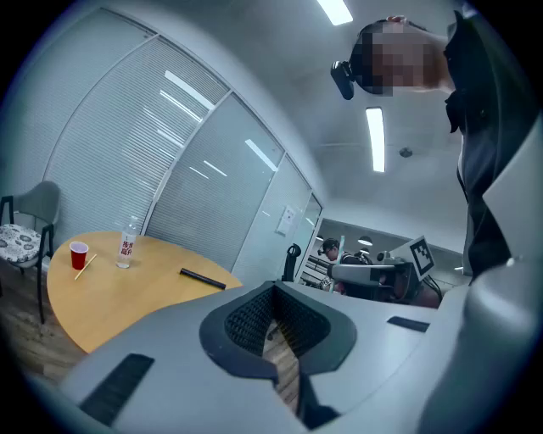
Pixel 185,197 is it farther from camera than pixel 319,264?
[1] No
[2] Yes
[1]
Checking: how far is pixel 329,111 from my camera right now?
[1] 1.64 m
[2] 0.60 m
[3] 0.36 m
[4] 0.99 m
[1]
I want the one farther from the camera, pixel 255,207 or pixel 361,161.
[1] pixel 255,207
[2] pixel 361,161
[2]
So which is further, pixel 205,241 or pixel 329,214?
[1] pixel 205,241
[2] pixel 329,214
[2]
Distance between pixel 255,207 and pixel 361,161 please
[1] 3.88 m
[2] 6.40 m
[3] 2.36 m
[3]
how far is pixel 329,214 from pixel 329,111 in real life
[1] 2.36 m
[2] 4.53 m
[1]
